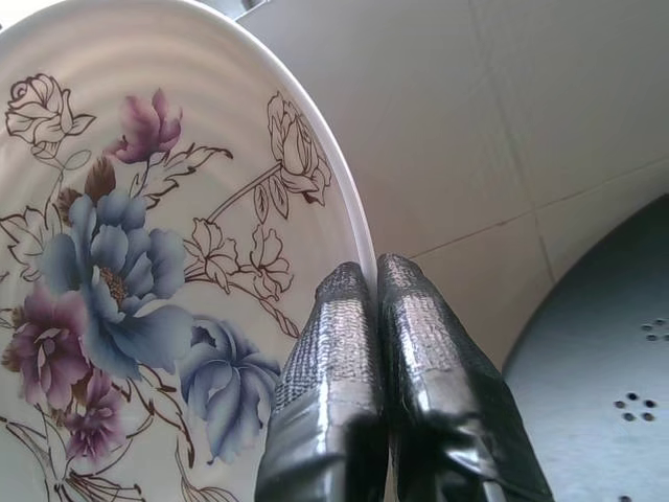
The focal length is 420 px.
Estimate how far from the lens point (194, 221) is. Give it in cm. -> It's 14.6 centimeters away.
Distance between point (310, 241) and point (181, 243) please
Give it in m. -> Close to 0.052 meters.
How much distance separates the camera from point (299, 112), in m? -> That's 0.107 meters.
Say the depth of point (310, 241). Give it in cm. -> Looks like 12.4 centimeters.
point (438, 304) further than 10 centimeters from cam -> No.
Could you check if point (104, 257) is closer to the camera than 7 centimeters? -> No.
